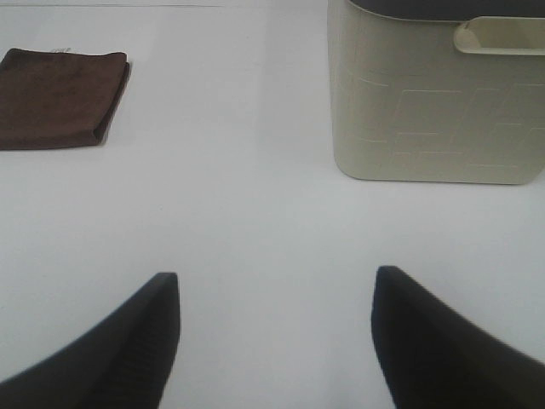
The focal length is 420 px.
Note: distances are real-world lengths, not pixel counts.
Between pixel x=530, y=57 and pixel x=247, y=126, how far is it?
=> 11.6 in
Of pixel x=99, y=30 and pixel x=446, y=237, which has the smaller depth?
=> pixel x=446, y=237
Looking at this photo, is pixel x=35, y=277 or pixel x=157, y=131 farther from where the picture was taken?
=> pixel x=157, y=131
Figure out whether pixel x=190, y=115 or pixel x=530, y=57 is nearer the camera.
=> pixel x=530, y=57
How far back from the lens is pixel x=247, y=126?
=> 20.2 in
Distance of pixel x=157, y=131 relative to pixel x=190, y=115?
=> 1.8 in
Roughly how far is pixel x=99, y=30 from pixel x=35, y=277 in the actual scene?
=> 16.0 in
